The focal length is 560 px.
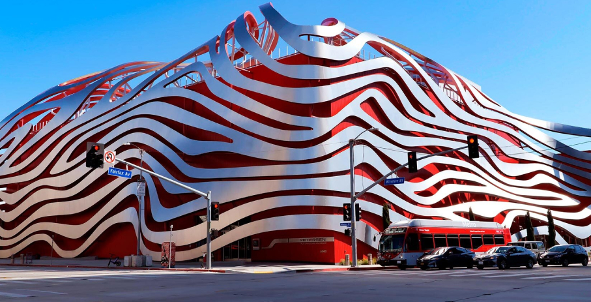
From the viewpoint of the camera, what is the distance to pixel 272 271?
3501cm

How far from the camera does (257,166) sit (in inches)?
1982

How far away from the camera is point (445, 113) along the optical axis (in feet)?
215

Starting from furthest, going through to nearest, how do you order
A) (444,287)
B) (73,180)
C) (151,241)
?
(73,180) → (151,241) → (444,287)

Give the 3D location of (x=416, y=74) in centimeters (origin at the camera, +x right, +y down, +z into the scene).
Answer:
(1447, -910, 6626)

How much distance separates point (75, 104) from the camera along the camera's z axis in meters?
69.5

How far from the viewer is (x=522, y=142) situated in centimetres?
7184

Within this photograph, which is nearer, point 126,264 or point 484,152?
point 126,264

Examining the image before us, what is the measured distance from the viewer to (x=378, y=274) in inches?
1138

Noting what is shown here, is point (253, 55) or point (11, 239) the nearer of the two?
point (253, 55)

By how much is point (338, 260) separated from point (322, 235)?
2.41 meters

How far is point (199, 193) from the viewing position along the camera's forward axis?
3716 centimetres

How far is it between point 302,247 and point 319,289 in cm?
2912

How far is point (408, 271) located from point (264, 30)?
34431 millimetres

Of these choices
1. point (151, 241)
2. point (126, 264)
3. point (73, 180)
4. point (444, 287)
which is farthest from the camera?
point (73, 180)

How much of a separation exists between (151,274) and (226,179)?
65.4 ft

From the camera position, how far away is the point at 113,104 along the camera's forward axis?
65117mm

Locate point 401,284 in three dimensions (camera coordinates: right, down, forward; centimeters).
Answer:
(396, 501, 2093)

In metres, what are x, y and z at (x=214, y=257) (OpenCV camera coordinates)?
(-7.79, 10.30, 53.85)

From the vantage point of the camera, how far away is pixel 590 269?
33.8m

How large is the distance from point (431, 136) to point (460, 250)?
1087 inches

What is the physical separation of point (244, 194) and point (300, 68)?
12406 mm

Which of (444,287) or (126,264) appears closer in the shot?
(444,287)
